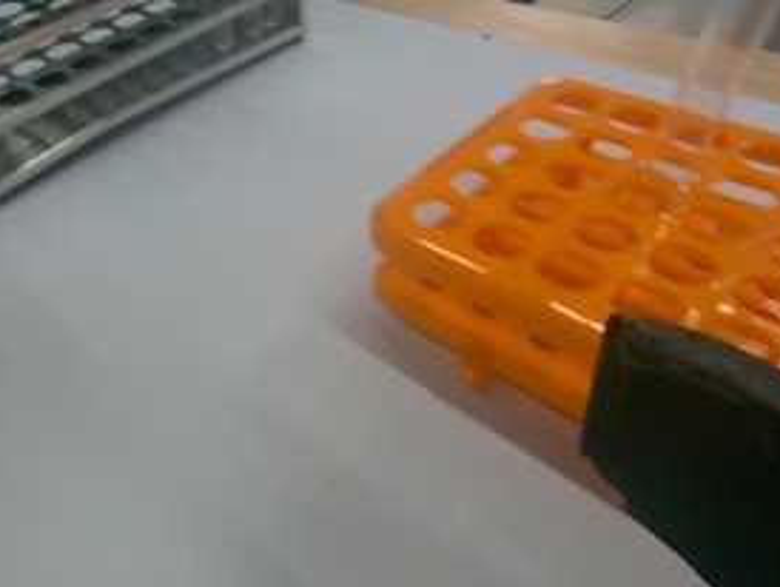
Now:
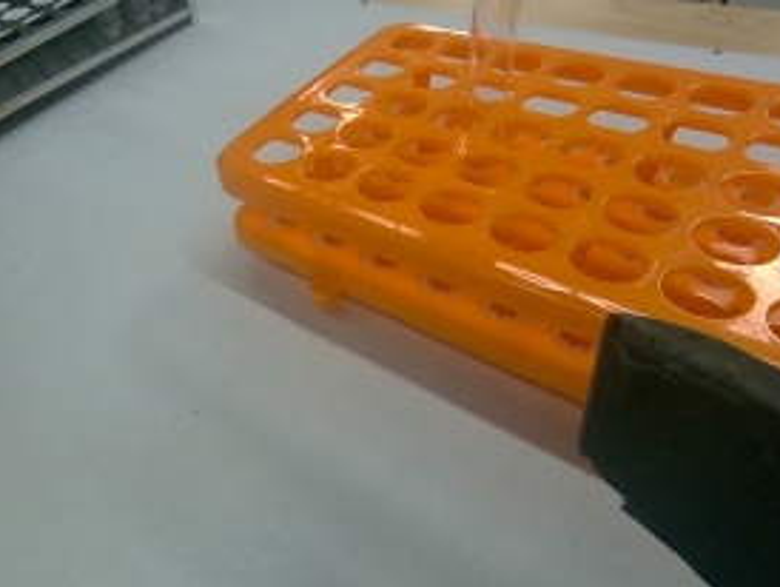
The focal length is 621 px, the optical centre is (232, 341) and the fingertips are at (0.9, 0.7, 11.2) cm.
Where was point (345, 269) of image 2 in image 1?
[501, 347]
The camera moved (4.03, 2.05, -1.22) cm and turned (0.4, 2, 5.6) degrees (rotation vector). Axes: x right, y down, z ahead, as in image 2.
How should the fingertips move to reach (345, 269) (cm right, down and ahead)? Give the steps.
Same point in image 1: (501, 347)
Lens distortion: small
Without the rotation = (501, 347) rotated by (-0.4, -2, -5.6) degrees = (475, 326)
Parallax in x = 475 - 345 = 130 px
Pixels from centre = 475 - 232 = 243 px
Depth = (focal length * move right - pixels from centre * move ahead) / parallax = (621 * 4.03 - 243 * (-1.22)) / 130 = (2502.63 - (-296.46)) / 130 = 2799.09 / 130 = 21.5 cm
Right of the camera = (x - centre x) * depth / focal length = (345 - 232) * 21.5 / 621 = 3.9 cm
Down from the camera = (y - centre y) * depth / focal length = (269 - 341) * 21.5 / 621 = -2.5 cm
From the fingertips = (right, down, depth) - fingertips = (3.9, -2.5, 21.5) - (0.9, 0.7, 11.2) = (3.0, -3.2, 10.3) cm
Is that point where the fingertips would close? no
